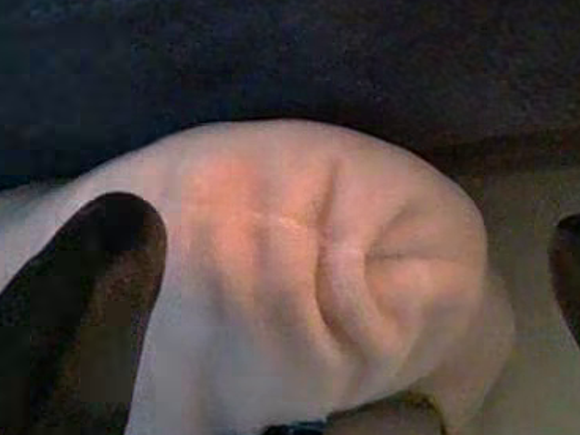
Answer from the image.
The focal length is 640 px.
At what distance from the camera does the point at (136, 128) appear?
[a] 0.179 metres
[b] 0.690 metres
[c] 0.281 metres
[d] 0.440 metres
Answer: a
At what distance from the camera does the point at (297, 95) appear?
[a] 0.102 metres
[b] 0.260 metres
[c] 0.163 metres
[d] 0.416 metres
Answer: c
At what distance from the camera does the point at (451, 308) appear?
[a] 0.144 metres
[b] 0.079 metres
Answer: a
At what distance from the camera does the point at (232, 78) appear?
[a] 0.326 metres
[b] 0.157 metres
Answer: b
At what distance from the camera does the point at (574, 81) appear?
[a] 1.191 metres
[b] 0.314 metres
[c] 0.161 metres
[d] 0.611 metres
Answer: c
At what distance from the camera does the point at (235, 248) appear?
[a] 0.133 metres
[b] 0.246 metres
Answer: a
